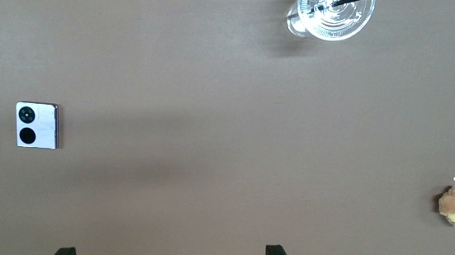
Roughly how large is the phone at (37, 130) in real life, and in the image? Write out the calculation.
Real span ≈ 8.4 cm
Endpoints: (37, 102), (37, 147)
Apparent span = 147 − 102 = 45 px
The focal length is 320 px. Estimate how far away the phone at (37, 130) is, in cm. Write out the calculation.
Depth = focal length × real span ÷ apparent span = 320 × 8.4 ÷ 45 = 59.7 cm
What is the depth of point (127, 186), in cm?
62.4
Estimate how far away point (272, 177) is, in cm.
60.4
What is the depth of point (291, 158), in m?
0.59
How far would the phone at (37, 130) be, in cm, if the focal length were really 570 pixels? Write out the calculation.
Depth = focal length × real span ÷ apparent span = 570 × 8.4 ÷ 45 = 106.4 cm
